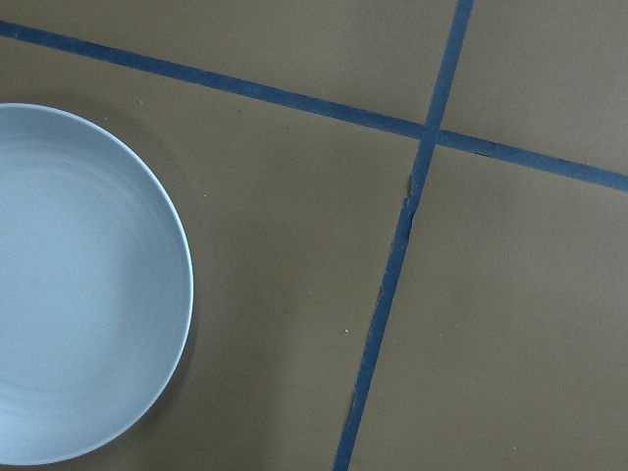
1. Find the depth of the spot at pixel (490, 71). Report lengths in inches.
Around 11.8 in.
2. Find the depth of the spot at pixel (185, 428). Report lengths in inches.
Around 12.4 in.
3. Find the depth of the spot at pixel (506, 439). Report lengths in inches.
Around 12.1 in.
